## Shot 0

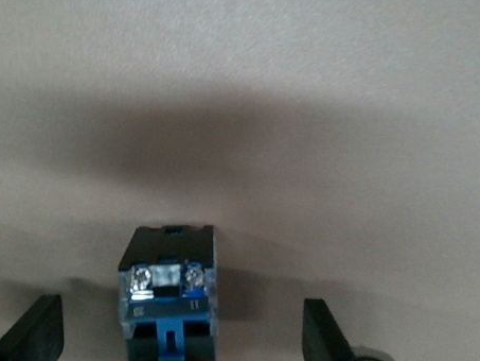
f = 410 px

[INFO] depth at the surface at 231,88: 143 mm
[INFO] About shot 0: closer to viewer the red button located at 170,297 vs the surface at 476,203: The red button located at 170,297
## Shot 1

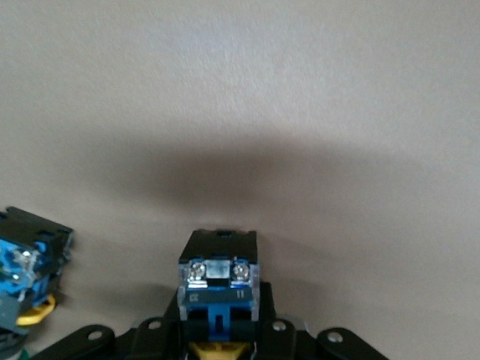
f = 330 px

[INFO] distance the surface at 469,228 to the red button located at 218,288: 119 mm
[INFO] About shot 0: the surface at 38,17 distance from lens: 134 mm
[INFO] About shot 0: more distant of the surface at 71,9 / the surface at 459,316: The surface at 459,316
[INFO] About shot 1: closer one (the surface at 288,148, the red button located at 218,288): The red button located at 218,288
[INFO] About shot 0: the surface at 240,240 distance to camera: 158 mm
